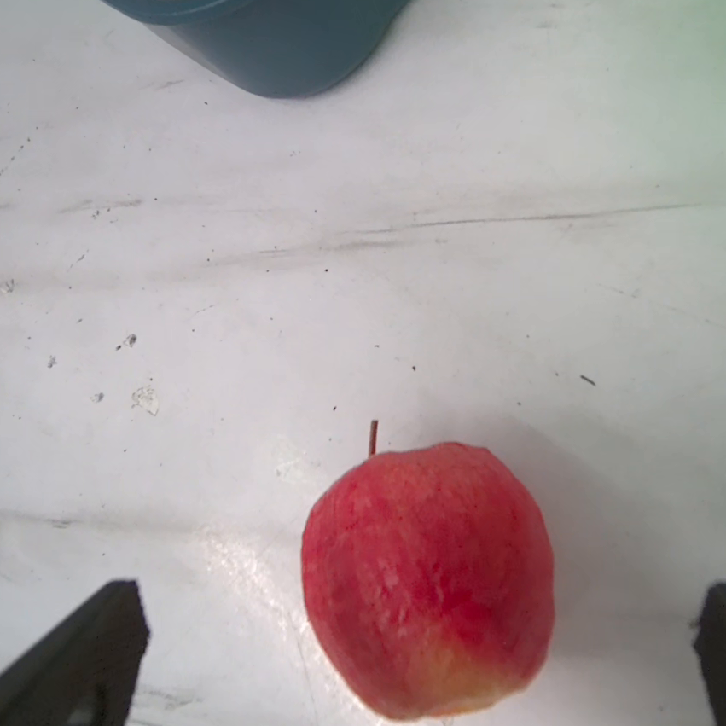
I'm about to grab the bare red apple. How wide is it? approximately 5.5 cm
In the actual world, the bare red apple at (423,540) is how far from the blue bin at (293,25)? approximately 14.6 cm
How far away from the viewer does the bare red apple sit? approximately 11.9 cm
